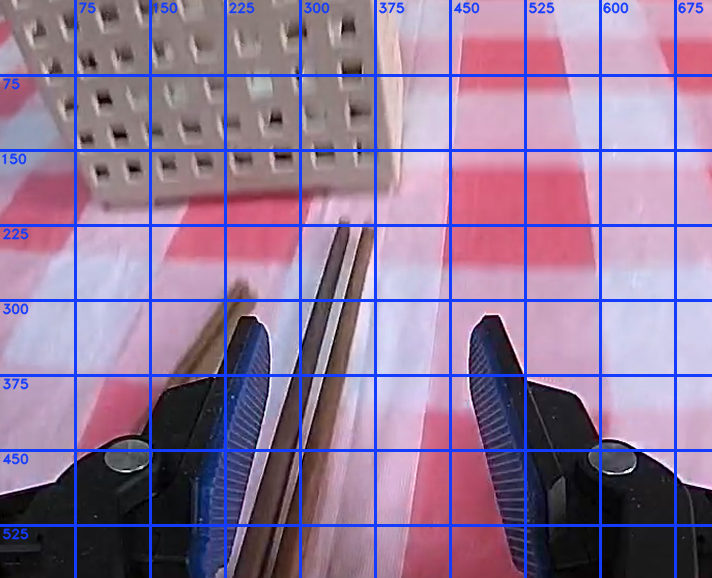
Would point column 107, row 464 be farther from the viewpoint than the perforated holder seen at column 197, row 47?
nope
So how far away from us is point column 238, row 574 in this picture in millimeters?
166
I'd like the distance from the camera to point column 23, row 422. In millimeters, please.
211
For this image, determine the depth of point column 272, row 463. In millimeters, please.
190
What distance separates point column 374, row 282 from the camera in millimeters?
232
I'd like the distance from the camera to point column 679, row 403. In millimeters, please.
179
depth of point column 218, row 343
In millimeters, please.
222
